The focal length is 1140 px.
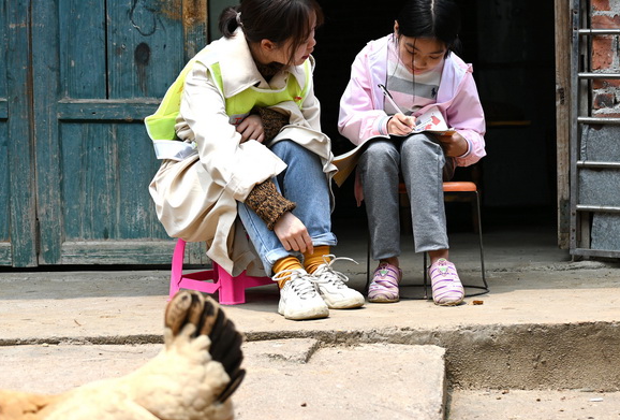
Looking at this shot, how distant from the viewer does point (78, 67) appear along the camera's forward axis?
215 inches

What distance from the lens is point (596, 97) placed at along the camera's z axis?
5184 mm

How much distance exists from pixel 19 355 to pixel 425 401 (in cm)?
132

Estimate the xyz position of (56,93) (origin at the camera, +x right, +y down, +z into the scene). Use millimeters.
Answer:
(-1199, -549, 5465)

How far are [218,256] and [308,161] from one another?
0.48 m

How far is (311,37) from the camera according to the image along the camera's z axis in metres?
4.19

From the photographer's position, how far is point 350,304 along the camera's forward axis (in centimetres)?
415

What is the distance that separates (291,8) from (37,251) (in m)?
2.16

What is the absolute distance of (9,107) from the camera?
5.47 m

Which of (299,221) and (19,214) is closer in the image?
(299,221)

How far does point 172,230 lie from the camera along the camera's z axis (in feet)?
14.2

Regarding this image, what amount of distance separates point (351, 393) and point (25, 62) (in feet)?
9.39

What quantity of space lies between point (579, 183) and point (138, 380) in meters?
3.32

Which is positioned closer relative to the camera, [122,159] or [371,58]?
[371,58]

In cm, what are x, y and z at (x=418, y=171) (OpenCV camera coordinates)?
(41, -15, 429)

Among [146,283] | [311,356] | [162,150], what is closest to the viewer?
[311,356]

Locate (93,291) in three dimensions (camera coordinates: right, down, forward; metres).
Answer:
(-0.92, 0.35, 4.93)

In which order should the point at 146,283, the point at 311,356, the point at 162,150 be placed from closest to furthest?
1. the point at 311,356
2. the point at 162,150
3. the point at 146,283

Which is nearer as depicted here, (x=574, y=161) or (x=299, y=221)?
(x=299, y=221)

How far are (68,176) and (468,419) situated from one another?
2.67 m

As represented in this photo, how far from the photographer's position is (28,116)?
547 centimetres

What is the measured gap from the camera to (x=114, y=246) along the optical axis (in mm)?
5514

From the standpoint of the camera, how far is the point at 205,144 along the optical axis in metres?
4.12
